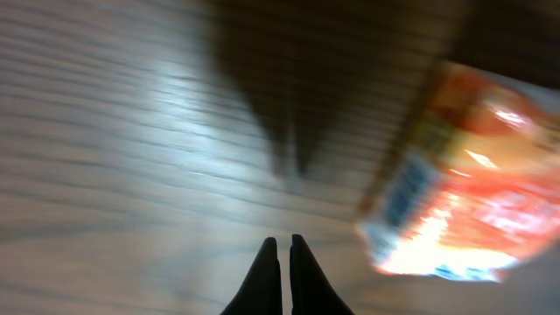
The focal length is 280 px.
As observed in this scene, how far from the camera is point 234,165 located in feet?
0.345

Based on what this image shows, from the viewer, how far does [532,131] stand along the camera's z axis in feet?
0.277

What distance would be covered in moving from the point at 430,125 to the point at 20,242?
171 mm

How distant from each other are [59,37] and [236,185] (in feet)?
0.231

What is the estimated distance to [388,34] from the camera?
82 millimetres

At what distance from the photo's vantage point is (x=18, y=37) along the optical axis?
0.249 feet

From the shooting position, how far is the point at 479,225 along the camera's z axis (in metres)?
0.102

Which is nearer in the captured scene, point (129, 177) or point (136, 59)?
point (136, 59)

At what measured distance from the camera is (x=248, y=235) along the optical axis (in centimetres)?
12.8

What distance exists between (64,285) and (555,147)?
21.0 centimetres

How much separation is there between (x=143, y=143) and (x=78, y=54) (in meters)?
0.032

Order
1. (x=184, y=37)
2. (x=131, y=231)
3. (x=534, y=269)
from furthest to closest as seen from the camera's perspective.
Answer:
(x=534, y=269), (x=131, y=231), (x=184, y=37)

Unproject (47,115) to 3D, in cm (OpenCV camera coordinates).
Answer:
(-7.3, -1.3, 8.9)

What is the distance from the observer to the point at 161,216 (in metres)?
0.117

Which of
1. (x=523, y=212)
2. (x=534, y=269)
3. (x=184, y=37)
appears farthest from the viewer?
(x=534, y=269)

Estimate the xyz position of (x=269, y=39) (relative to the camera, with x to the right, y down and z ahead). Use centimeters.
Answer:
(-0.2, -3.3, 8.1)

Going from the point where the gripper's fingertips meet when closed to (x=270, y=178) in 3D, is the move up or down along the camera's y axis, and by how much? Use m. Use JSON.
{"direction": "up", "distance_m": 0.026}

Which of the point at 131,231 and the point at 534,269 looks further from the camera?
the point at 534,269

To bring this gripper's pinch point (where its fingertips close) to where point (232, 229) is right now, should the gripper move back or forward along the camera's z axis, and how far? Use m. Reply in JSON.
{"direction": "forward", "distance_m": 0.030}

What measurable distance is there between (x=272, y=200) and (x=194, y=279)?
0.066 meters

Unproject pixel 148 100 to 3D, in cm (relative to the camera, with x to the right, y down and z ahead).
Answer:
(-4.0, -1.8, 8.8)

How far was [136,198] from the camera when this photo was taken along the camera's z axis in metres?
0.111

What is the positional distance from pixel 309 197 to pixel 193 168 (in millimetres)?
47

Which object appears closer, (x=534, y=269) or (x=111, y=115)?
(x=111, y=115)

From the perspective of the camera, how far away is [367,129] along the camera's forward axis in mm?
100

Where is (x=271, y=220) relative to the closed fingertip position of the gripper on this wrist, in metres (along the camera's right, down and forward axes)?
(-0.002, -0.007, 0.028)

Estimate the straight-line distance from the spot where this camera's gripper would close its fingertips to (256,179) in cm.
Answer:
3.1
